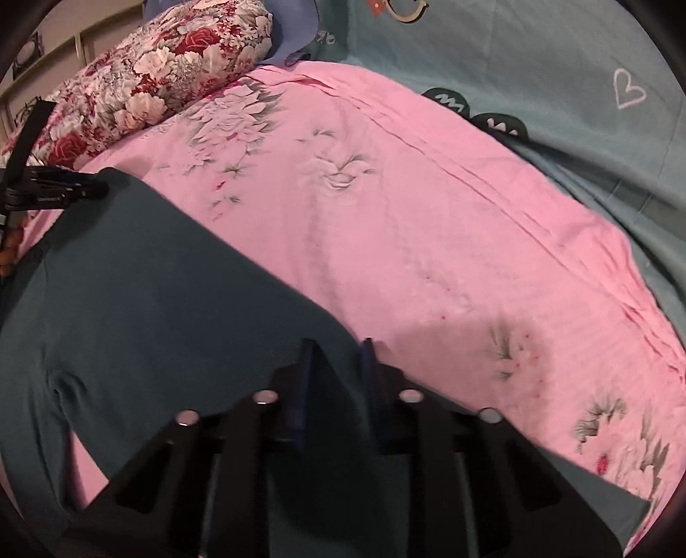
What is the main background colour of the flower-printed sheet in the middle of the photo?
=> Pink
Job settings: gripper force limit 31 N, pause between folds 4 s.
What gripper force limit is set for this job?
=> The gripper force limit is 31 N.
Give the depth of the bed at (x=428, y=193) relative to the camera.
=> 19.5 centimeters
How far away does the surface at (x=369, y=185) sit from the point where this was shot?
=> 19.7 centimeters
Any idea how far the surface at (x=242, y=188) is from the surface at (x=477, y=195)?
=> 19.9 centimeters
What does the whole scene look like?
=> A dark garment is spread over a pink sheet with a floral print, with a black gripper in the foreground. Another black gripper-like device at the left edge is at the garment's corner. A floral cushion-like item and a blue-green cloth are in the background.
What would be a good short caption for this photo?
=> A dark piece of clothing laid out on a floral sheet in front of a black gripper.
